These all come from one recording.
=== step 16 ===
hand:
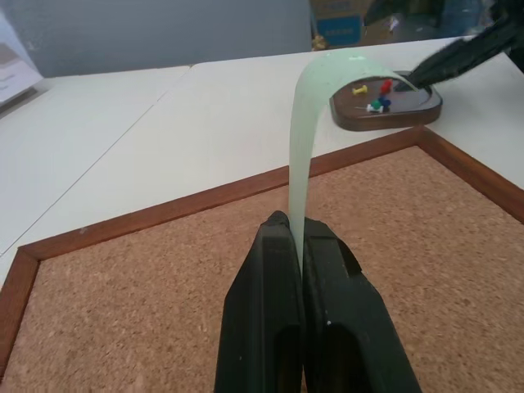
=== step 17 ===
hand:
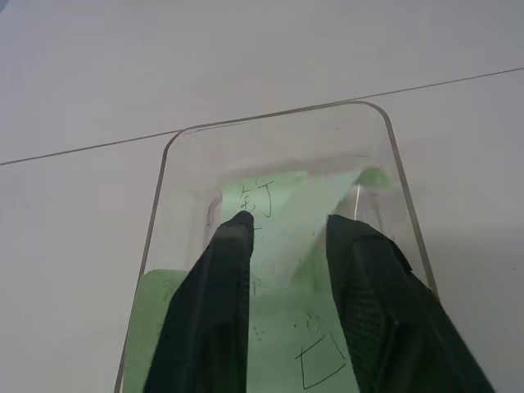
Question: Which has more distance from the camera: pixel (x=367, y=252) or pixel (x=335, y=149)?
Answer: pixel (x=335, y=149)

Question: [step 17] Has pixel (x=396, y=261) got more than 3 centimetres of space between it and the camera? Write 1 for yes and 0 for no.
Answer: 1

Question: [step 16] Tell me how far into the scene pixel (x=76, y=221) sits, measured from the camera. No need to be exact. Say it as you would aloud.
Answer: twenty-four centimetres

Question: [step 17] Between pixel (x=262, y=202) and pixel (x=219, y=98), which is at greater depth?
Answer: pixel (x=219, y=98)

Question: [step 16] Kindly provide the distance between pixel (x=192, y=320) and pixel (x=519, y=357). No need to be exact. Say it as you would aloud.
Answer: thirteen centimetres

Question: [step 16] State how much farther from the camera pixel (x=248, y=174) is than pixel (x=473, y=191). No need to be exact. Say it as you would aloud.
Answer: seven centimetres

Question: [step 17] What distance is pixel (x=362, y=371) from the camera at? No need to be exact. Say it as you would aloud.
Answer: seven centimetres

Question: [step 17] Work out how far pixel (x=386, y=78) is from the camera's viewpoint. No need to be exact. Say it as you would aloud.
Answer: twenty-three centimetres

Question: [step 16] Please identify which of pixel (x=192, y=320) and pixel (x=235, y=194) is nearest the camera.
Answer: pixel (x=192, y=320)

